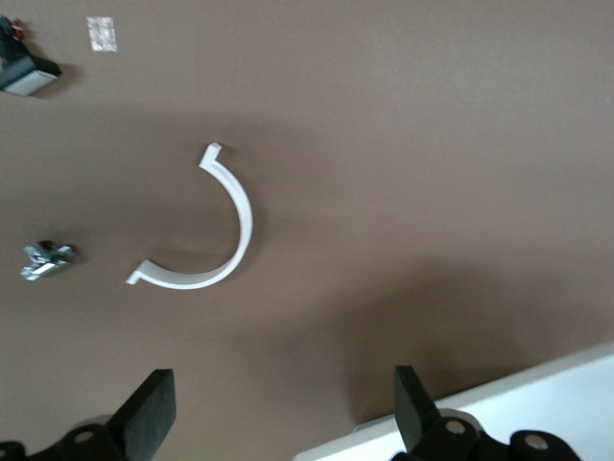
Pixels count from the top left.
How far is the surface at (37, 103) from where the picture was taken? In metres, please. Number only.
0.381

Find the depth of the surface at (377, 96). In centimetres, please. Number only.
37.5

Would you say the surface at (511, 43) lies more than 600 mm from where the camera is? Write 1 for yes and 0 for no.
0

